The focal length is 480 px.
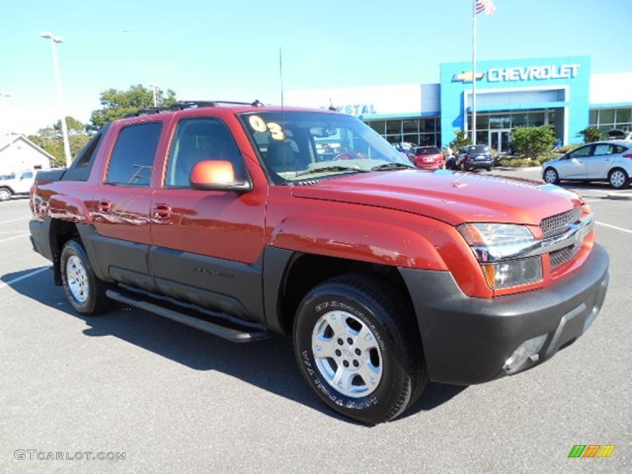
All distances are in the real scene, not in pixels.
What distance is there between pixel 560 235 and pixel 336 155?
1.68 metres

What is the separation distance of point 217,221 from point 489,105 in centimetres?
4249

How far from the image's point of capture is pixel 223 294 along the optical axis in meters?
3.42

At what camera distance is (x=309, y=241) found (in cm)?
282

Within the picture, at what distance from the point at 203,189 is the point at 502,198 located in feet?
5.92

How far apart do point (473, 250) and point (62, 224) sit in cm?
464

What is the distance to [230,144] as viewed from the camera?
3.45m

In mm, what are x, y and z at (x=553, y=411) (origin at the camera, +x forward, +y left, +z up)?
(2891, -1418, -1039)

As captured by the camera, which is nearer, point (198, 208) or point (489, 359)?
point (489, 359)

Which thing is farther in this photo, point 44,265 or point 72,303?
point 44,265

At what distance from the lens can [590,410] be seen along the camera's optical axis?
2.87 metres

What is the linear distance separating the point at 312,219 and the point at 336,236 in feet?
0.67

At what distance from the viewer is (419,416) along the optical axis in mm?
2928

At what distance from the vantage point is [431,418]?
2906 mm

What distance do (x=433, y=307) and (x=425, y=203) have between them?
54cm

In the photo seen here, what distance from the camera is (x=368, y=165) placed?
12.1 ft

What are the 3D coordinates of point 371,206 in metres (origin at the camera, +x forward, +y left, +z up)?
(2.67, -0.30, 0.17)

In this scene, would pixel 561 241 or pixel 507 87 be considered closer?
pixel 561 241

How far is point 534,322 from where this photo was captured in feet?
7.82

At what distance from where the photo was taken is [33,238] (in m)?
5.77

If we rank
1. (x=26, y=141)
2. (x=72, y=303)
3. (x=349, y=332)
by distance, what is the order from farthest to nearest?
(x=26, y=141), (x=72, y=303), (x=349, y=332)

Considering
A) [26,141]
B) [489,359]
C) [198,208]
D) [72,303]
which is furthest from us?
[26,141]

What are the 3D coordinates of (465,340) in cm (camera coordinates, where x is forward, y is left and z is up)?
(239, -74, -51)
